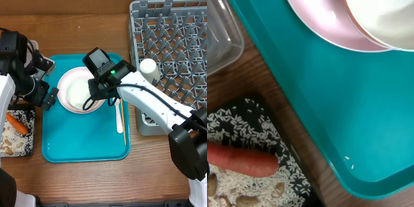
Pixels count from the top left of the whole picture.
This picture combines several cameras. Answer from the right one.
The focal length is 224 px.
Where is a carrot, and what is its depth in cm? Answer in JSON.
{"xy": [221, 156], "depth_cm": 24.5}
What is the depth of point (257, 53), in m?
0.245
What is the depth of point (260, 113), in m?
0.258
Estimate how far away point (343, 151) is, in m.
0.276
